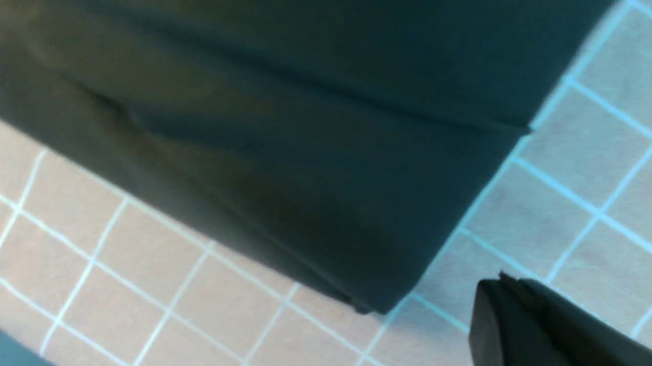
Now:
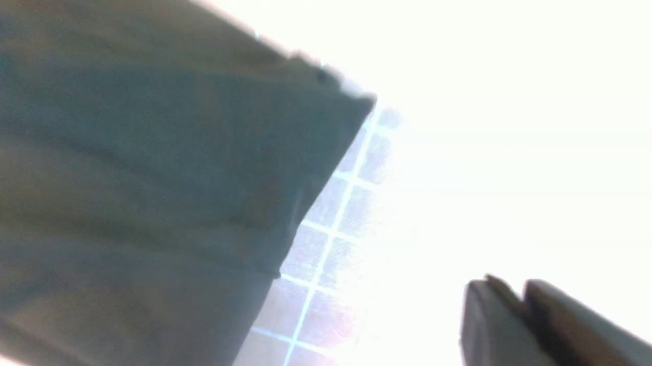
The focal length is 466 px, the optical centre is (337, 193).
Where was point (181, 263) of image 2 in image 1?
out of view
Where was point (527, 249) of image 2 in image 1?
out of view
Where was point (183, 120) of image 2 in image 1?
out of view
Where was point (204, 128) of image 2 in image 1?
out of view
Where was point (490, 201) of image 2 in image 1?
out of view
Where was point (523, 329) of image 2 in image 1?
on the gripper
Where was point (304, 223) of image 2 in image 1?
out of view
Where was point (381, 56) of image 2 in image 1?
out of view
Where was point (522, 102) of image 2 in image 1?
out of view
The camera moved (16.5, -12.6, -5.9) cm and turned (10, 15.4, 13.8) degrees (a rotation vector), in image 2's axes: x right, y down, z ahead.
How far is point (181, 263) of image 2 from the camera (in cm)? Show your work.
In image 1: out of view, so can't triangulate
Depth by eye: about 30.0 cm
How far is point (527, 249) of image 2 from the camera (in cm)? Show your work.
In image 1: out of view, so can't triangulate
Depth by eye: about 34.4 cm
